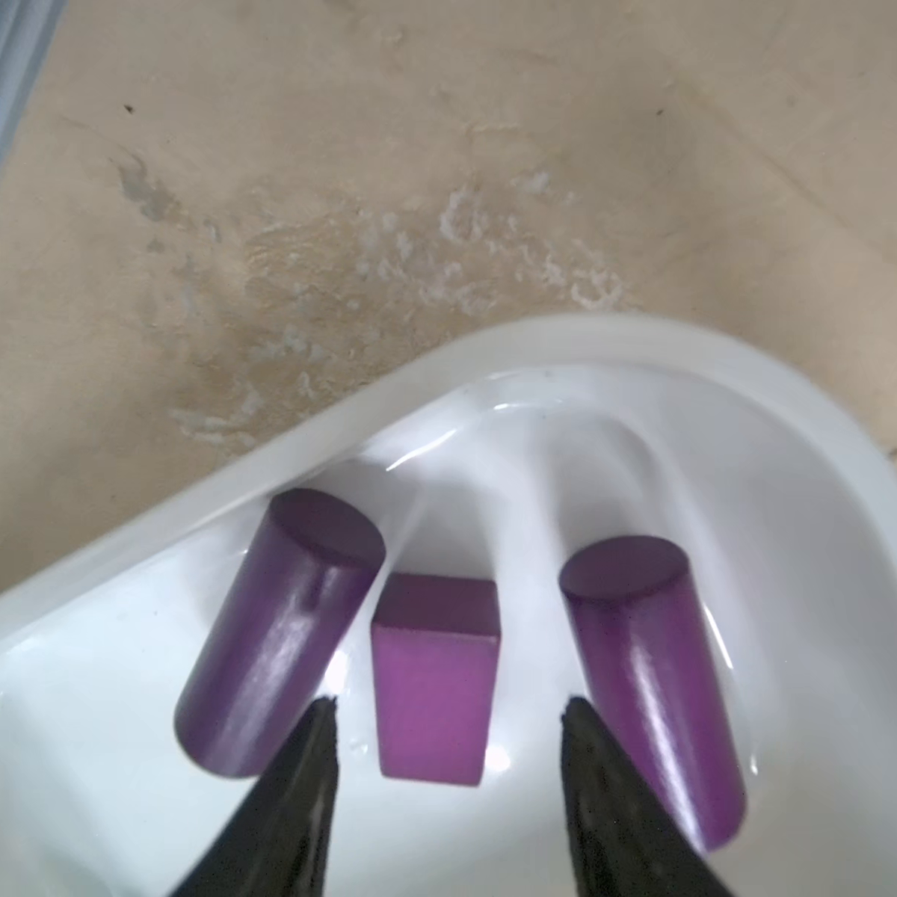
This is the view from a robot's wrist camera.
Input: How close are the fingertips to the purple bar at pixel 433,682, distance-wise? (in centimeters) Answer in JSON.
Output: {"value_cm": 2.3}
